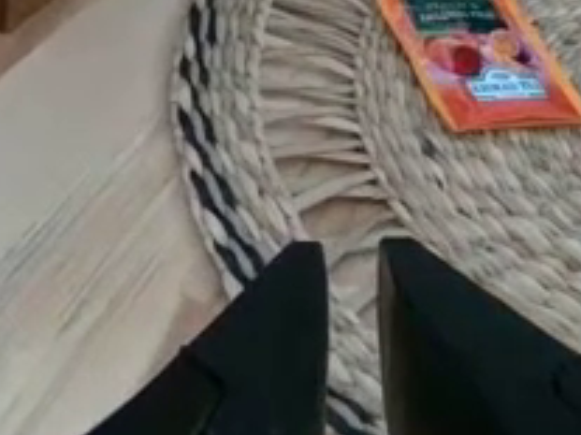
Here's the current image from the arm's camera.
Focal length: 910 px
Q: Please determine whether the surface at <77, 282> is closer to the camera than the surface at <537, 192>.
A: Yes.
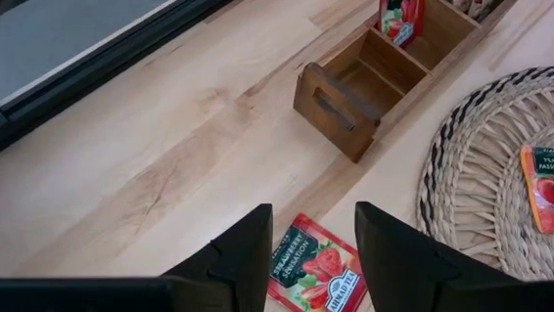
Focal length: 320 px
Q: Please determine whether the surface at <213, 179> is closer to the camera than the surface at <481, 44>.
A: Yes.
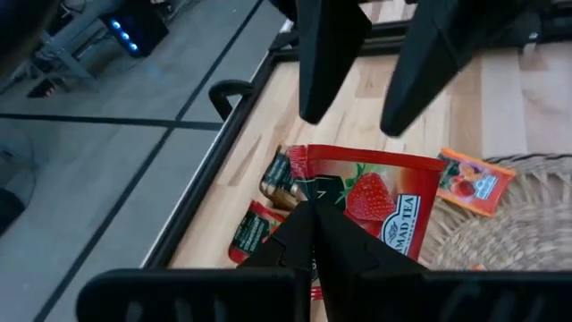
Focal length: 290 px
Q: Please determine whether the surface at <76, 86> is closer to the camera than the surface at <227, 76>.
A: No.
